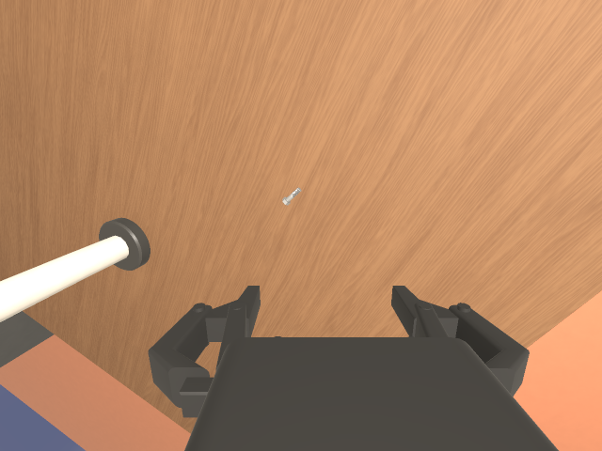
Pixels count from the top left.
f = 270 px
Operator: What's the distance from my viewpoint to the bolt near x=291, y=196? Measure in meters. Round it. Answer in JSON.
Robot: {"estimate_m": 0.34}
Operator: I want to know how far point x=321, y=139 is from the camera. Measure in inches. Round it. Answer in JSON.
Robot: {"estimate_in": 12}
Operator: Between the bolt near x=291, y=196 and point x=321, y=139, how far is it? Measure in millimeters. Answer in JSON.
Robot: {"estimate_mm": 77}
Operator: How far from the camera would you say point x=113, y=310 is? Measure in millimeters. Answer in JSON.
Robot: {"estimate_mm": 551}
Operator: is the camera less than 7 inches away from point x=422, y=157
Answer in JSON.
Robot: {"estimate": false}
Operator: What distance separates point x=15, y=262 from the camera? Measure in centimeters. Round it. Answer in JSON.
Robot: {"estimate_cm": 61}
